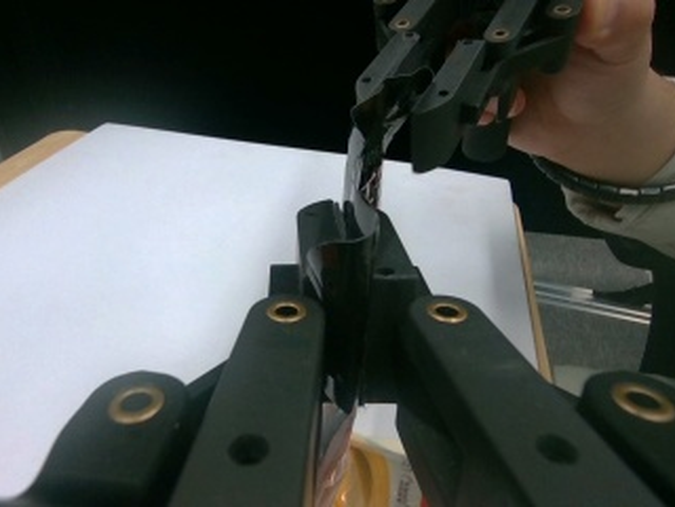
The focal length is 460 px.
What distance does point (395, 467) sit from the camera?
234 millimetres

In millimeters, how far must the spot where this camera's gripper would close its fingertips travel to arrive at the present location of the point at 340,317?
32

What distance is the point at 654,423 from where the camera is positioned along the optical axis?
55mm

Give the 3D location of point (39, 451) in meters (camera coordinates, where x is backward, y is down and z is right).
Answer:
(-0.240, 0.109, -0.164)

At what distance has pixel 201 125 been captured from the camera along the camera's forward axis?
3.705ft

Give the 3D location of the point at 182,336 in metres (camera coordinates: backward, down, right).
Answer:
(-0.312, 0.058, -0.108)

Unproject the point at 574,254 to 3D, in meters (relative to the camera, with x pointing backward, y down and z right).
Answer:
(-1.627, 0.004, 0.814)

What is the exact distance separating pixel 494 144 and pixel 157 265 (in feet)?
0.89

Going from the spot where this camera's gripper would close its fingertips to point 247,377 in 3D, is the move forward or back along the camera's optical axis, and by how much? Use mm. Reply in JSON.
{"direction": "back", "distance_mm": 52}

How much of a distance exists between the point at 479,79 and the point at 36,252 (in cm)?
37.7

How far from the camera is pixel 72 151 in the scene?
1.698 feet

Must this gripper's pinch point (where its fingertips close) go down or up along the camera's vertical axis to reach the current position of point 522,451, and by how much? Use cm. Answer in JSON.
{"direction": "down", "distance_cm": 1.8}

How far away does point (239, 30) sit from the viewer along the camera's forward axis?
0.98 m

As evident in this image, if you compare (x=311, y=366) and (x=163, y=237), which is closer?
(x=311, y=366)

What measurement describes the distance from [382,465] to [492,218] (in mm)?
302

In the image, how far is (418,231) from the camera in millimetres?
438

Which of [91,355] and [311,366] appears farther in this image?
[91,355]

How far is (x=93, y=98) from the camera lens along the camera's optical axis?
3.903 feet

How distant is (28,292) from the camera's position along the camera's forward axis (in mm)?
333

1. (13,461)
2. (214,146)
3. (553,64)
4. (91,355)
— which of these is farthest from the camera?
(214,146)

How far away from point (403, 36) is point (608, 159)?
173 millimetres

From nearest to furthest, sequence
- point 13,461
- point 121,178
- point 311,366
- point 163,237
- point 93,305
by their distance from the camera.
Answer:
point 311,366, point 13,461, point 93,305, point 163,237, point 121,178

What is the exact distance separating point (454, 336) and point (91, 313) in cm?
32.2

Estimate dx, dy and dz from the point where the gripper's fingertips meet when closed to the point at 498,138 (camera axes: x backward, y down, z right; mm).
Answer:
(-152, -67, 88)

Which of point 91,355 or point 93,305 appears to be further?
point 93,305

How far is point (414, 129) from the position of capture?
13.7 cm

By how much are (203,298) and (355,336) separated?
0.927 ft
